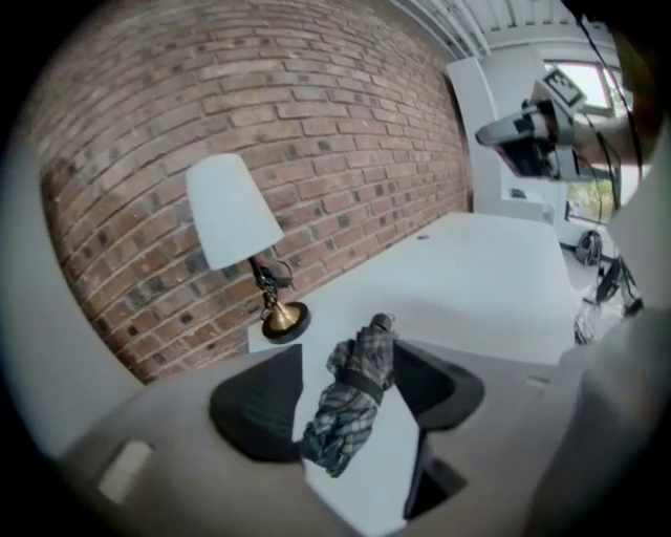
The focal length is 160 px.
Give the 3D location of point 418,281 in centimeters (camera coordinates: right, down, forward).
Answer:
(21.3, 3.8, 40.6)

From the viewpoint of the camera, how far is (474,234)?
1.791 ft

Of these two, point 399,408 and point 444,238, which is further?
point 444,238

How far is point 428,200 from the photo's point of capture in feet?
2.48

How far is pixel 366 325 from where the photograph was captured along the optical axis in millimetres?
329

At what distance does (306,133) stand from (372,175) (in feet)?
0.89

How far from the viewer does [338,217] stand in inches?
19.38

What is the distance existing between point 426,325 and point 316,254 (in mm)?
353

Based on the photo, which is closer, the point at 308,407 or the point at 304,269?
the point at 308,407

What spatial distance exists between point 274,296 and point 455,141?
60.06 inches

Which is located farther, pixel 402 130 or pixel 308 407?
pixel 402 130

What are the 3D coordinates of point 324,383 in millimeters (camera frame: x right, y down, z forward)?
(-28, 198, 235)

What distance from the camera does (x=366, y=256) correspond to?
0.59m

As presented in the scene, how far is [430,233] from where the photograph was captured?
2.184 ft

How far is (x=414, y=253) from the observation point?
54.6cm

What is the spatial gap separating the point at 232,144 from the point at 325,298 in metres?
0.47

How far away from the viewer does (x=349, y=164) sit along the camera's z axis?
46.3cm

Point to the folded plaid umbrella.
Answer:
(346, 403)
